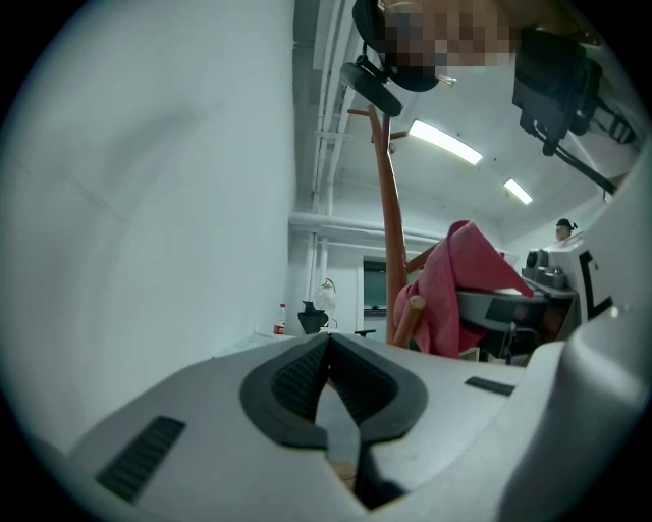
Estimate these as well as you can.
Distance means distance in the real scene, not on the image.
pixel (270, 368) to pixel (378, 374) dist: 5 centimetres
camera-to-pixel (350, 345) distance: 9 centimetres
straight-line distance pixel (340, 392) to pixel (350, 345): 4 centimetres
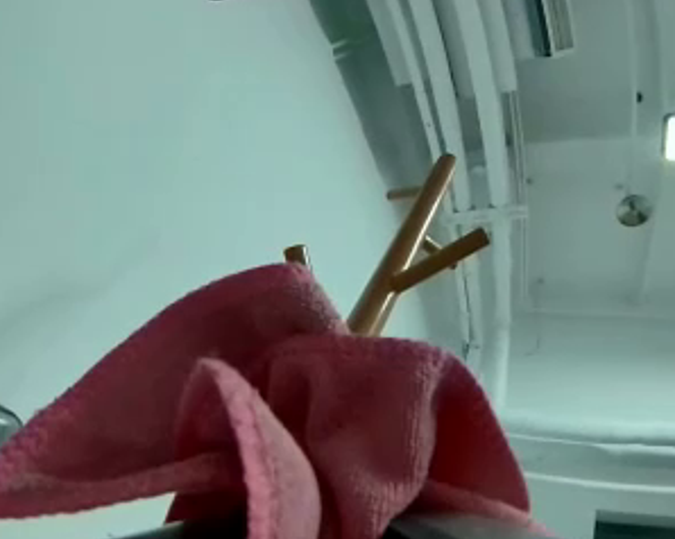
pixel (250, 48) to pixel (261, 48) dist: 5 centimetres
camera-to-pixel (132, 64) distance: 63 centimetres
straight-line distance pixel (354, 411) to pixel (390, 35): 164 centimetres
